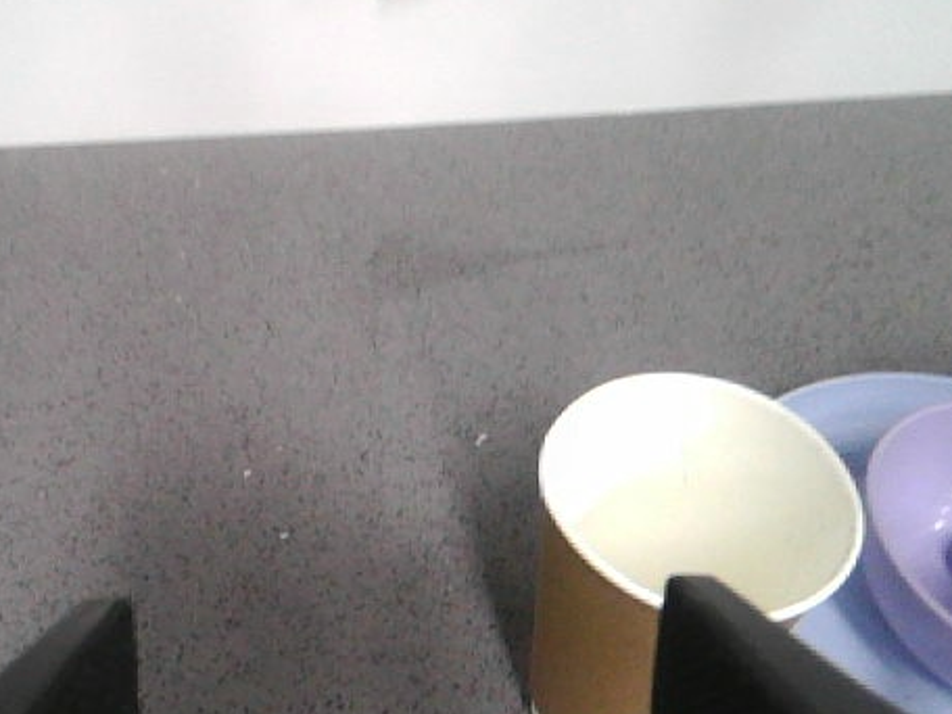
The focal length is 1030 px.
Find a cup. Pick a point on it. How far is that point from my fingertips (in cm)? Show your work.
Where the fingertips would meet: at (395, 655), depth ~ 12.0 cm
Cup: at (673, 470), depth ~ 33.8 cm
Forward = object depth - fingertip depth = 33.8 - 12.0 = 21.8 cm
Right of the fingertips ~ 9.1 cm
Down from the fingertips ~ -0.6 cm
Straight-line distance = sqrt(forward**2 + right**2 + down**2) = sqrt(21.8**2 + 9.1**2 + (-0.6)**2) = 23.6 cm
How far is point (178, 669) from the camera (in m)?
0.380
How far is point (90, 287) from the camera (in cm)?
53.5
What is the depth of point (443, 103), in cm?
65.4
